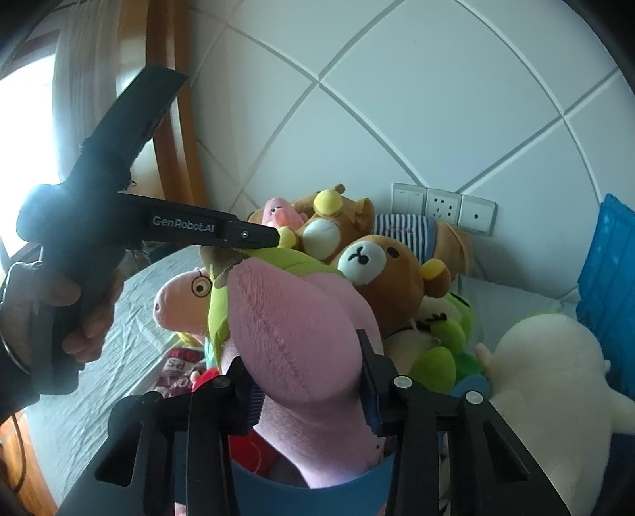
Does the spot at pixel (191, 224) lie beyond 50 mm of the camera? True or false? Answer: true
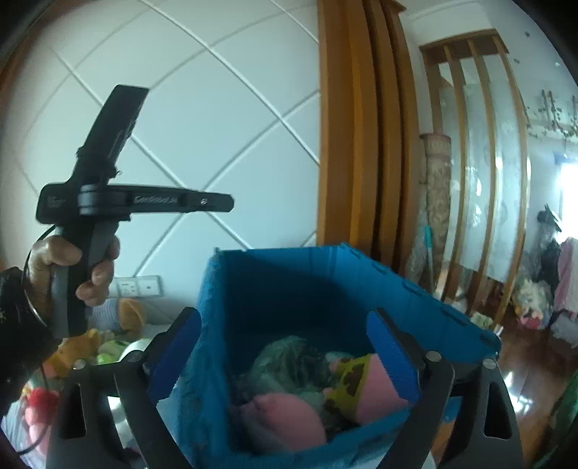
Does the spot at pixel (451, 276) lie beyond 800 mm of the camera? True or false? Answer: true
